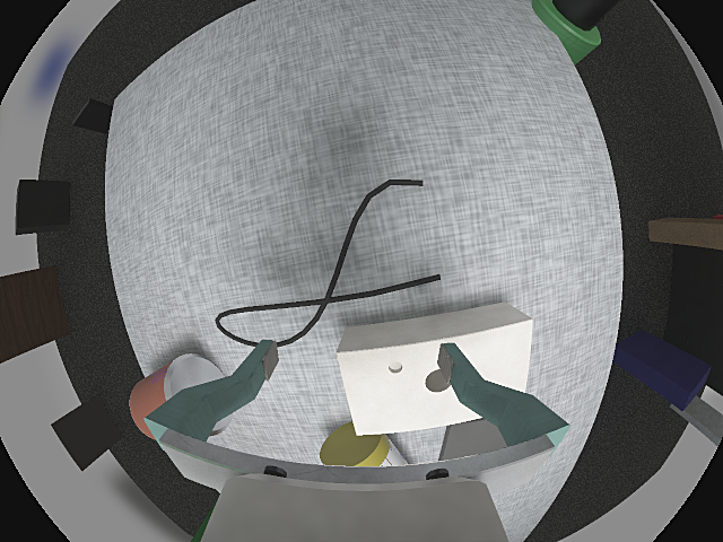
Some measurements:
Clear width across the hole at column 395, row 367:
0.8 cm
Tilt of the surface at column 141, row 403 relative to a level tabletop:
32 degrees
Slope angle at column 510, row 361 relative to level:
0 degrees
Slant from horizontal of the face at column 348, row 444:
90 degrees
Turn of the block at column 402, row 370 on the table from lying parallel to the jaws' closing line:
11 degrees
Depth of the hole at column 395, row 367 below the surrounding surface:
0.4 cm
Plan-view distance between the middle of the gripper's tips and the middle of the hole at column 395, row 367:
2.9 cm
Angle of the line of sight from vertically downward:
10 degrees
